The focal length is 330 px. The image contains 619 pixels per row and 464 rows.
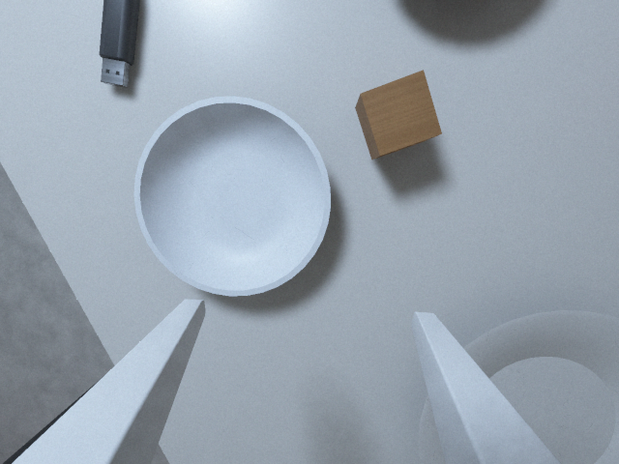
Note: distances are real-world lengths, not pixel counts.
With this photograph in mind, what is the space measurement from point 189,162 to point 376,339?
143mm

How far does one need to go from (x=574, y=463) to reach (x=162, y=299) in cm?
25.6

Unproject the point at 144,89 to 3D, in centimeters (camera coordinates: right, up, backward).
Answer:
(-8.8, 7.6, -17.9)

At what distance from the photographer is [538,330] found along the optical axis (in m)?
0.172

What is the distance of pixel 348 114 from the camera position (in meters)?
0.175

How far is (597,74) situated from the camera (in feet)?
0.544

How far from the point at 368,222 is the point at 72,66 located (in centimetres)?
17.9

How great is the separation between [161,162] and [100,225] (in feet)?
0.192

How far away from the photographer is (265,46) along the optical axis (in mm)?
172

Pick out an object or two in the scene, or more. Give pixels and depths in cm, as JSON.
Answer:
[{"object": "cube", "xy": [397, 115], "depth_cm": 14.7}, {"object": "bowl", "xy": [232, 195], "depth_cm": 18.0}, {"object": "USB stick", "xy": [118, 40], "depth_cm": 16.6}]

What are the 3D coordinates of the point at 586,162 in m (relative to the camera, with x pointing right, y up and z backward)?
(0.142, 0.036, -0.172)

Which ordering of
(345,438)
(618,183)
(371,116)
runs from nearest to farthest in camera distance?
(371,116) < (618,183) < (345,438)

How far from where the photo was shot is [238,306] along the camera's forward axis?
0.635 feet

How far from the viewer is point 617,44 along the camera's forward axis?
0.163 metres

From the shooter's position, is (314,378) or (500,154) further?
(314,378)

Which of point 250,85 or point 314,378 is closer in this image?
point 250,85

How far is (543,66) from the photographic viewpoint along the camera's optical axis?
0.167 metres

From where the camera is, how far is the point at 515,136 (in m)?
0.172
